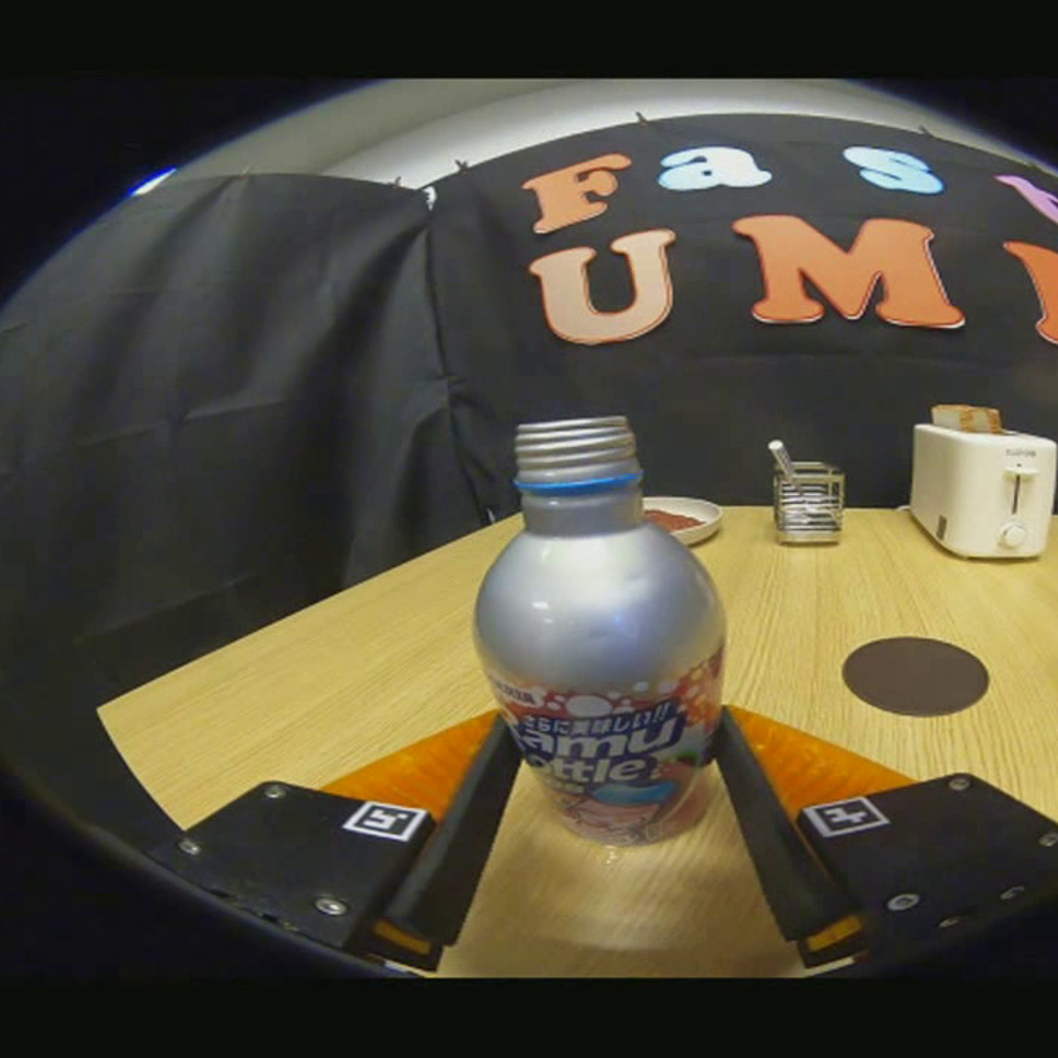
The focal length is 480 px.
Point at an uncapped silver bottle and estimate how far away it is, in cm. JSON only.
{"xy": [600, 647], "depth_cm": 10.3}
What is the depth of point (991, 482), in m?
0.36
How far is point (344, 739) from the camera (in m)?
0.26
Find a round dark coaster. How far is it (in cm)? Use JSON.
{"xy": [914, 676], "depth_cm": 26.2}
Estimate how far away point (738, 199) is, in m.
0.65
